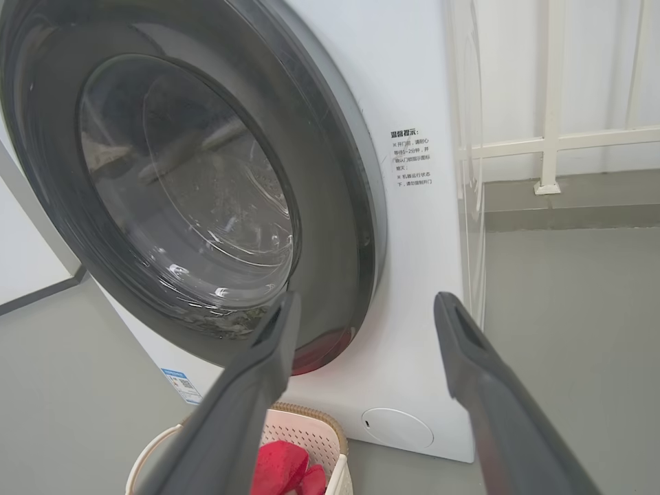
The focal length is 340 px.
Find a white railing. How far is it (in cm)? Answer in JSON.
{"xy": [547, 145], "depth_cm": 91.5}
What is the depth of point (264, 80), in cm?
22.9
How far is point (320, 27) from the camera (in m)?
0.23
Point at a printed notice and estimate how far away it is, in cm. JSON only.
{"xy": [413, 176], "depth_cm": 26.7}
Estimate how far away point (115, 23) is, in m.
0.26
